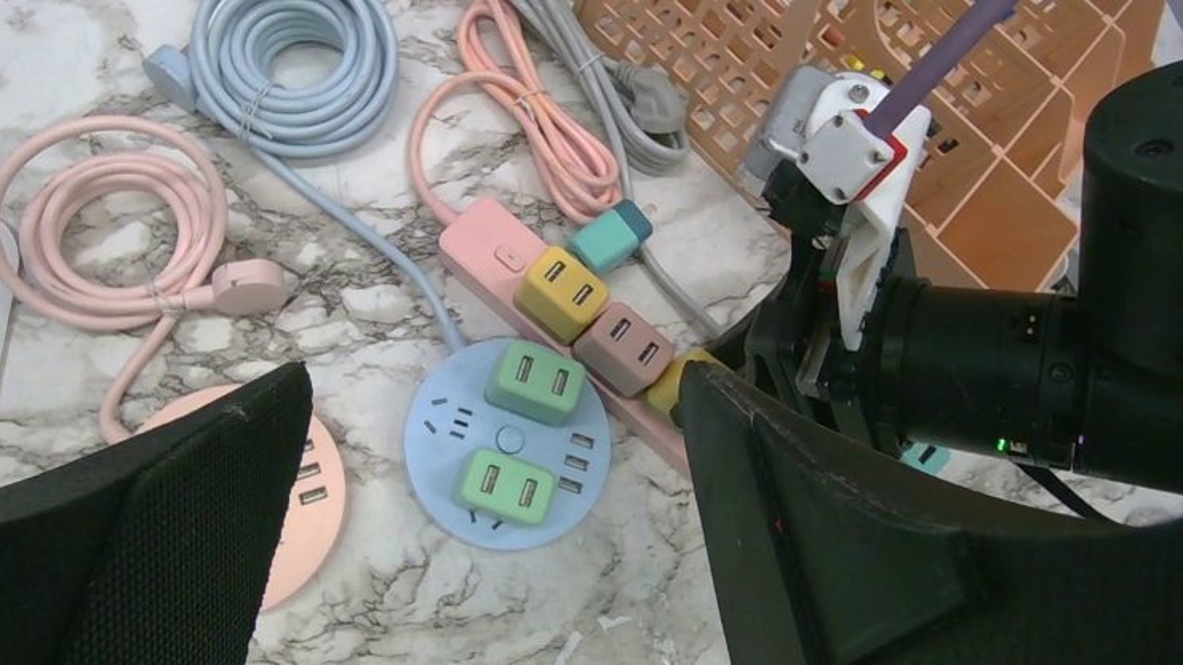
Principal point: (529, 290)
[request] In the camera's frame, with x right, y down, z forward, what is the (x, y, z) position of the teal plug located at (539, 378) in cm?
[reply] (0.5, 4.1, 32.3)
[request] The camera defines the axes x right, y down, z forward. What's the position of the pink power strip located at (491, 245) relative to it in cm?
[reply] (-2.1, -2.5, 39.1)
